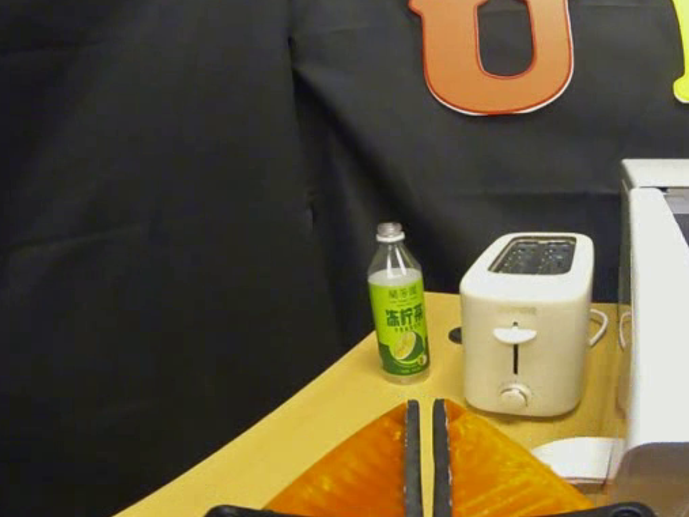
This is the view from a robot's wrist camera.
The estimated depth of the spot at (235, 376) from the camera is 79 centimetres.
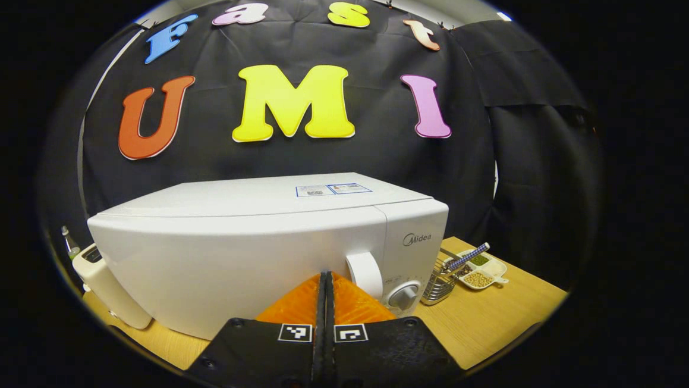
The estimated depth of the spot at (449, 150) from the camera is 60 centimetres.
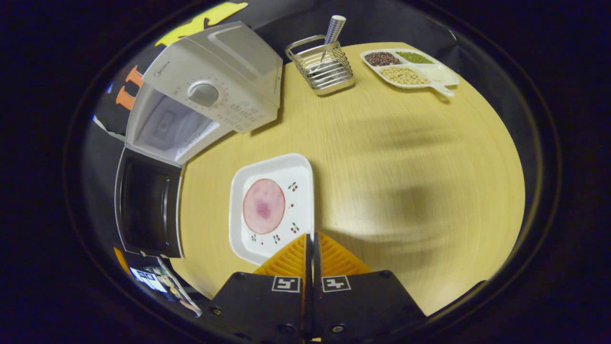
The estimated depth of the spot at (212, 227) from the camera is 26 centimetres.
